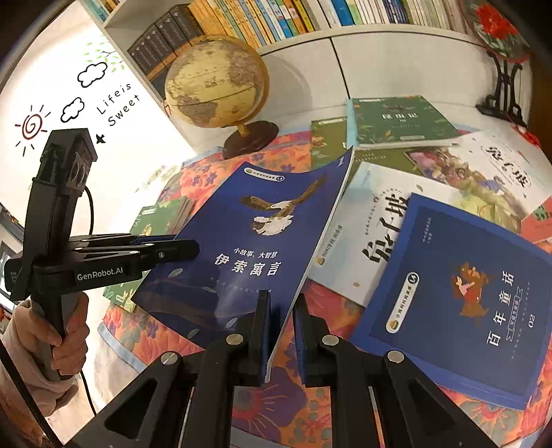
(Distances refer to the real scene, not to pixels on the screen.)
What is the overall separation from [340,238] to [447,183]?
0.156m

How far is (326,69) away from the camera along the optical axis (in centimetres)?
33.4

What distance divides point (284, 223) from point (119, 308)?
14.25 inches

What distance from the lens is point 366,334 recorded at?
0.154 meters

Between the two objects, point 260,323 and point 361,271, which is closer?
point 260,323

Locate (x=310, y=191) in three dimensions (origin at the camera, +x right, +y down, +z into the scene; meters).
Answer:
(0.033, -0.052, 0.207)

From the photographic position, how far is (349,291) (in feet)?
0.610

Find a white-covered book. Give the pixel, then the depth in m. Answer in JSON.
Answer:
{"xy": [373, 221], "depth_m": 0.210}

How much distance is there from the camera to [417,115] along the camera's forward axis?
10.33 inches

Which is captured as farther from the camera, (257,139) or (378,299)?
(257,139)

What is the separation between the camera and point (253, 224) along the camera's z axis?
8.36 inches

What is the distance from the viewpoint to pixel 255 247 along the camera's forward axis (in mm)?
189

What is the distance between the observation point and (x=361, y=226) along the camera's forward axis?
0.213 meters

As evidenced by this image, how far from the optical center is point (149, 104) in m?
1.377

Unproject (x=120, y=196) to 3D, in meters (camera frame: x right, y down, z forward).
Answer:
(-1.203, -0.355, 1.273)

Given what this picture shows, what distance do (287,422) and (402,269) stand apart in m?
0.174

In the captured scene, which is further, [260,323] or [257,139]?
[257,139]

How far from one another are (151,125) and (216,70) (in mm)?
1779
